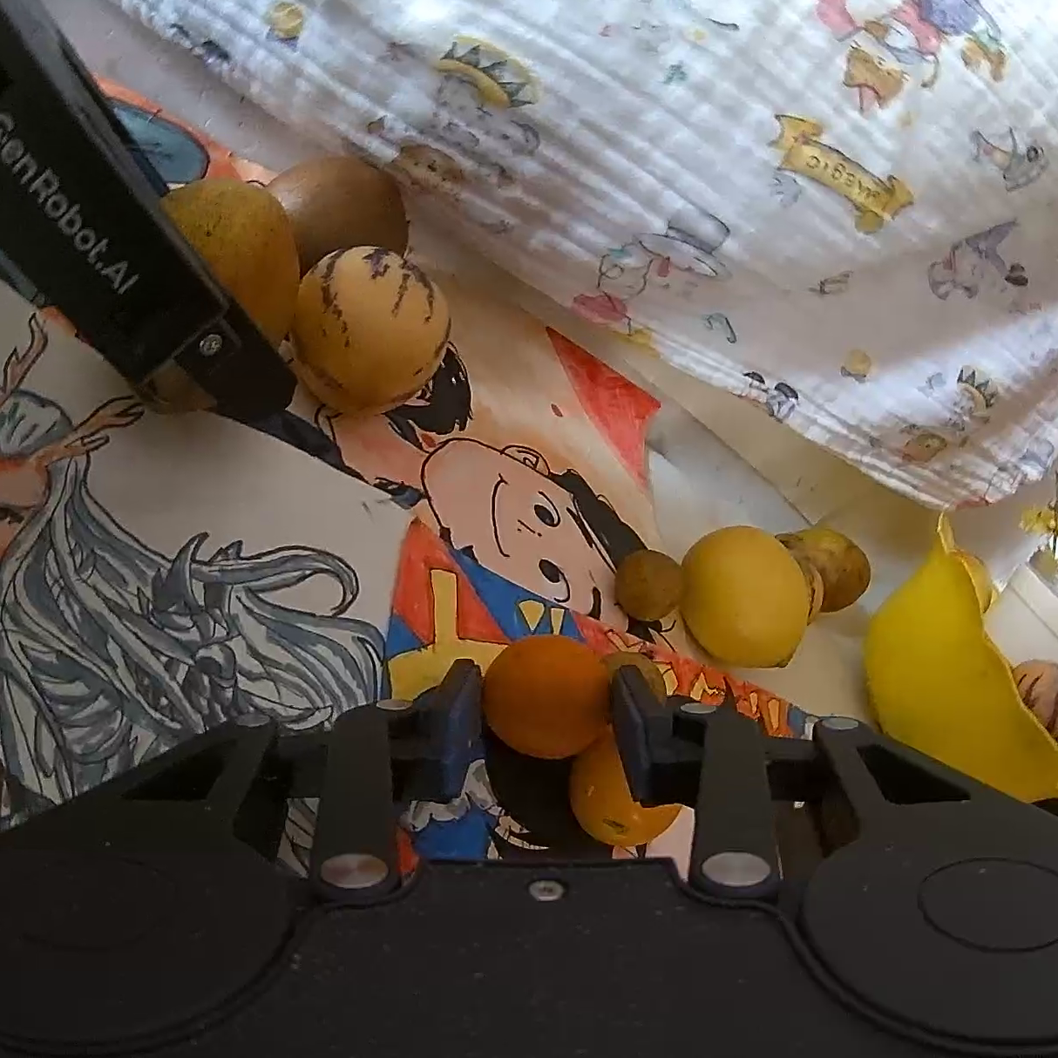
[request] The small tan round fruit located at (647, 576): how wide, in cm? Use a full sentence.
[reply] The true width of the small tan round fruit located at (647, 576) is 2.6 cm.
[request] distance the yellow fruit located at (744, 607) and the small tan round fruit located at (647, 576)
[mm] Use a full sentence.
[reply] The actual distance between the yellow fruit located at (744, 607) and the small tan round fruit located at (647, 576) is close to 44 mm.
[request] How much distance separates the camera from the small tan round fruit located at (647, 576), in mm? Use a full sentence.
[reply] The small tan round fruit located at (647, 576) is at a depth of 245 mm.
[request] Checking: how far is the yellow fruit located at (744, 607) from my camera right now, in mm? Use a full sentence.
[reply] In this image, the depth of the yellow fruit located at (744, 607) is roughly 252 mm.
